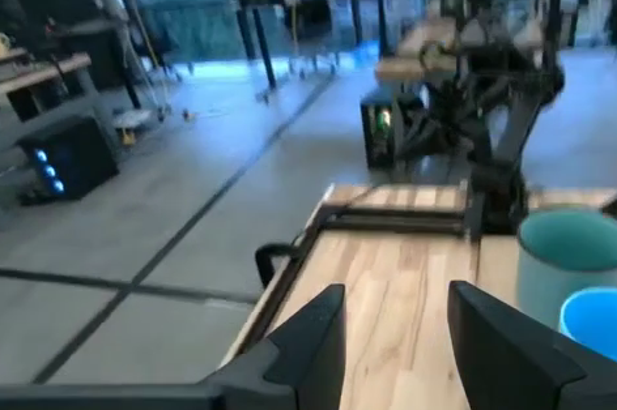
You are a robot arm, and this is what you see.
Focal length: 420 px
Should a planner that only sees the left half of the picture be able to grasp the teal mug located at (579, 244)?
no
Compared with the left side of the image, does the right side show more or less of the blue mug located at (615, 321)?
more
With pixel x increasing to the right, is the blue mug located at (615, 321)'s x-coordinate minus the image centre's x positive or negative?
positive
